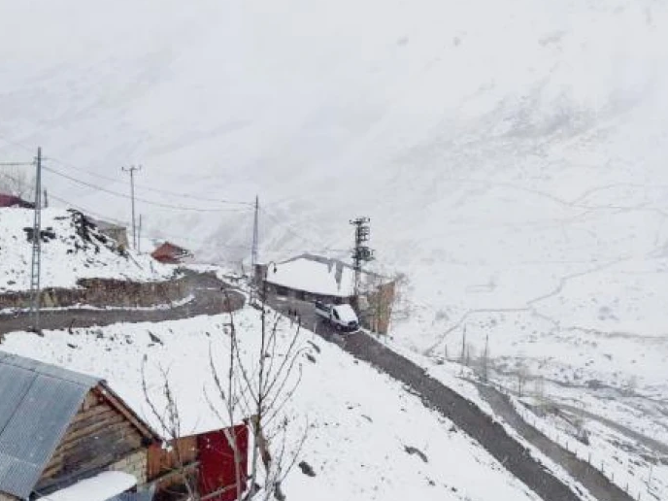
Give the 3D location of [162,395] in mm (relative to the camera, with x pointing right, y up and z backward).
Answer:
(-4239, -3624, -19342)

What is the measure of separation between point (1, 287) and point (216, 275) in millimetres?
20444

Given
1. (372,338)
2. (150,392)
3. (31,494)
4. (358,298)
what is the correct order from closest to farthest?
1. (31,494)
2. (150,392)
3. (372,338)
4. (358,298)

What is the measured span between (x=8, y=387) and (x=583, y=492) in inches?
997

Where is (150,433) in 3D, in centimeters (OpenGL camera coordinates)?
(-370, -371, -1572)

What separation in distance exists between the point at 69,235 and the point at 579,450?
1052 inches

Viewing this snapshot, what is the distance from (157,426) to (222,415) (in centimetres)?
130

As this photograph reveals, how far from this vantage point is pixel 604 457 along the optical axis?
38.5 meters

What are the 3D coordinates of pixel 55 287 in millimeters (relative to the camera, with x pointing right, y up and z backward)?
(-11418, -1565, -32601)

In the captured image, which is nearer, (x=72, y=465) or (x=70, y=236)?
(x=72, y=465)

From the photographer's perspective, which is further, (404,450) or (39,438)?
(404,450)

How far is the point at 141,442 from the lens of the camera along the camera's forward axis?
15659 millimetres

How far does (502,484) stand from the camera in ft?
95.6

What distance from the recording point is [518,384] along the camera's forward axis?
58.2m

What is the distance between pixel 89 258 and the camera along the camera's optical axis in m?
36.0

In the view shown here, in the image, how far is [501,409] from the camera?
39527mm

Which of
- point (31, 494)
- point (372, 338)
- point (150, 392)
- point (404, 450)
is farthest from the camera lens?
point (372, 338)

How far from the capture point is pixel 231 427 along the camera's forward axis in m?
7.70

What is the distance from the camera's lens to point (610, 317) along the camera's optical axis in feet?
227

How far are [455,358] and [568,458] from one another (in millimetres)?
29713

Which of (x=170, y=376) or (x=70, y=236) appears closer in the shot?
(x=170, y=376)

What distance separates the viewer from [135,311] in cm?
3497

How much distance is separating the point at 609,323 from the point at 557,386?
1246 cm
